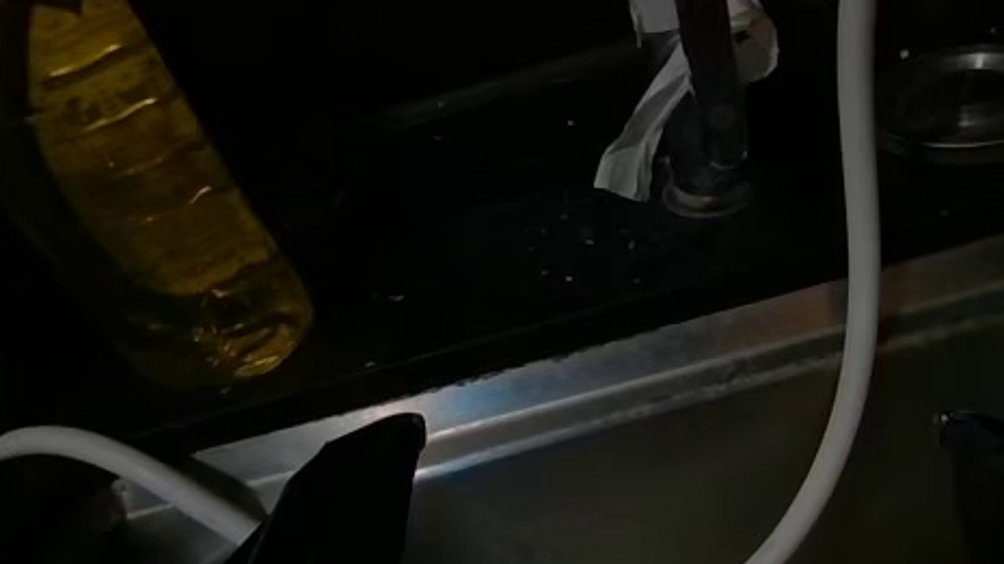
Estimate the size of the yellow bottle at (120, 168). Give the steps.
True size: about 14.0 cm
Edges: (31, 24), (247, 375)
Size in pixels = sqrt((247 - 31)^2 + (375 - 24)^2) = 412 px
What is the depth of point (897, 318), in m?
0.312
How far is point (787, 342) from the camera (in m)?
0.318
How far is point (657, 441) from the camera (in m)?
0.327
